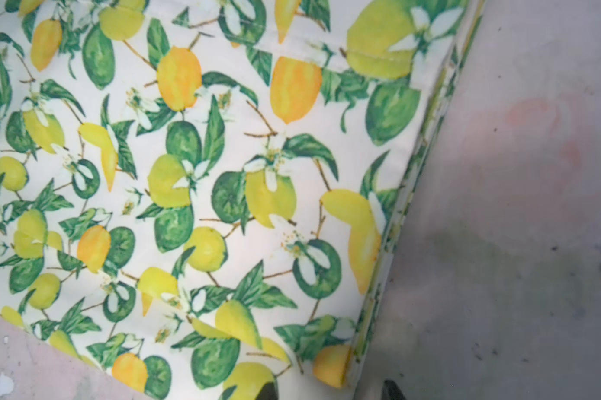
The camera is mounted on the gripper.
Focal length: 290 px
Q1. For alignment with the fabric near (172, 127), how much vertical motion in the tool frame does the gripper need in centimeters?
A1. up 6.7 cm

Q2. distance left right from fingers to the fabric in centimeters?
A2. left 6.6 cm

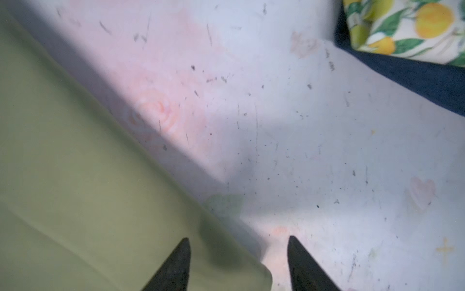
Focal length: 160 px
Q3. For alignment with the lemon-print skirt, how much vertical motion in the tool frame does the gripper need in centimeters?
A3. up 10.7 cm

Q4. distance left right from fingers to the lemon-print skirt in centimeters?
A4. right 12.6 cm

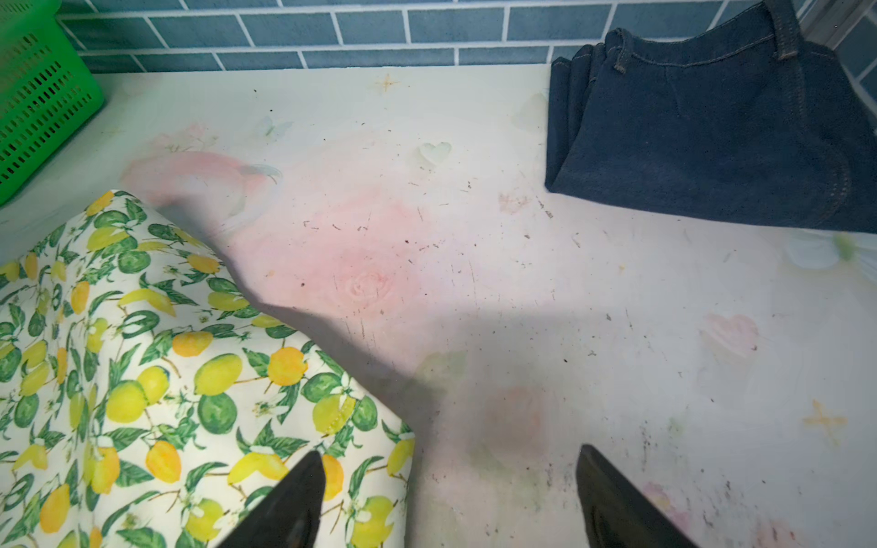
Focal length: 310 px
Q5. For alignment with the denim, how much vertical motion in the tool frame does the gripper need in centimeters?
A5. up 8.2 cm

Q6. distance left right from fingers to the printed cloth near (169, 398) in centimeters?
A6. left 15.8 cm

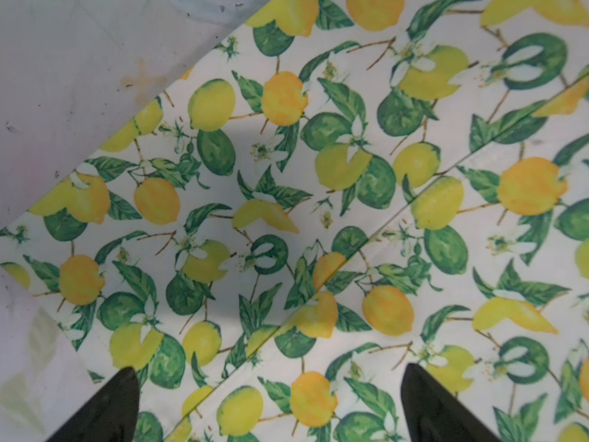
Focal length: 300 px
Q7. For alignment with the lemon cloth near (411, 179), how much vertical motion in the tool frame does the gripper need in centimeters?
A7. up 2.8 cm

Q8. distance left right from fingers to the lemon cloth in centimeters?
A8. right 6.8 cm

